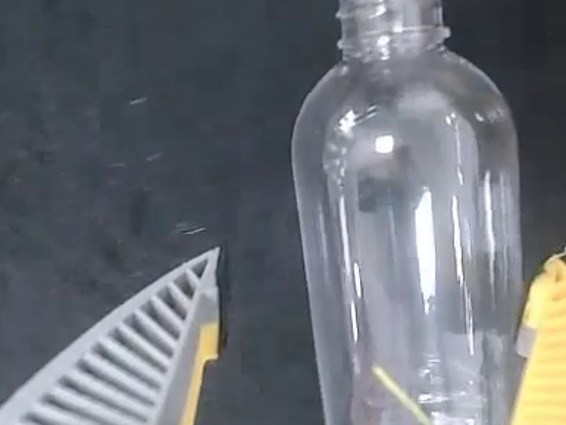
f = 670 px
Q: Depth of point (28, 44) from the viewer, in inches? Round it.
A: 6
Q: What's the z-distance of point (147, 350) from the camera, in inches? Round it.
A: 4
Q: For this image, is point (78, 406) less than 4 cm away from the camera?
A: no
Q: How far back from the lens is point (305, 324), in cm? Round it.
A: 16
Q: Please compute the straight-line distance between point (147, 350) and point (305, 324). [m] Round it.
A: 0.06
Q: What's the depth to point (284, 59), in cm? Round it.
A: 14
